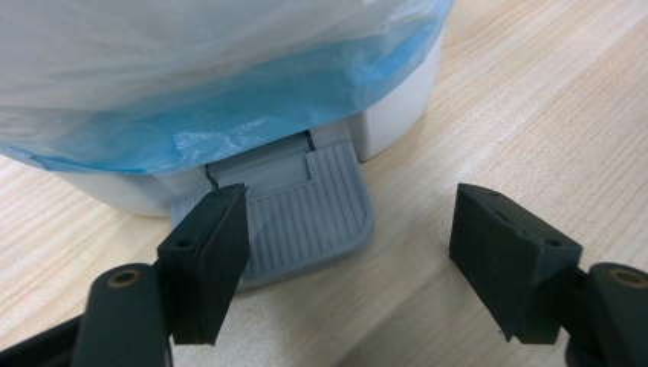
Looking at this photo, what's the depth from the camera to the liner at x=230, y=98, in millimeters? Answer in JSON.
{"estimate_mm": 89}

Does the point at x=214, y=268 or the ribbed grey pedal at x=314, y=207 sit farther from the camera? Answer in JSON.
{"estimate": "ribbed grey pedal at x=314, y=207"}

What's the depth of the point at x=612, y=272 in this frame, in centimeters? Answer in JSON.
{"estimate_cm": 5.7}

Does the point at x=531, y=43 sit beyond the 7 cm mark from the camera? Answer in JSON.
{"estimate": true}

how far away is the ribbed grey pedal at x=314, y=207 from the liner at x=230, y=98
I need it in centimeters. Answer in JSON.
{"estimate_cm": 4.4}

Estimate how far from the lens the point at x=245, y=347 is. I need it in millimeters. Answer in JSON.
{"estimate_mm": 104}

